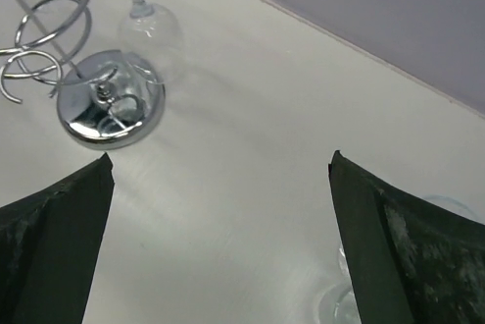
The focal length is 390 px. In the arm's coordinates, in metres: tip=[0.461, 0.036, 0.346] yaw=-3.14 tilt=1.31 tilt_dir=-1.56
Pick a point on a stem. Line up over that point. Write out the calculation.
Stem: pixel (141, 9)
Spot straight below the gripper: (240, 253)
Error right in the image ≈ -0.099 m
Error up in the image ≈ 0.228 m
Image right, in the arm's axes = (cos(yaw), sin(yaw)) = (cos(-3.14), sin(-3.14)) = (-1.000, -0.002)
Image up, in the arm's axes = (-sin(yaw), cos(yaw)) = (0.002, -1.000)
Move = error right * image right + error up * image up = -0.099 * (-1.000, -0.002) + 0.228 * (0.002, -1.000) = (0.099, -0.228) m
Goal = tip + move = (0.461, 0.036) + (0.099, -0.228) = (0.560, -0.192) m
Length of the move = sqrt(0.099^2 + (-0.228)^2) = 0.249 m
Lined up already (within 0.02 m)? 0.249 >= 0.02, so no
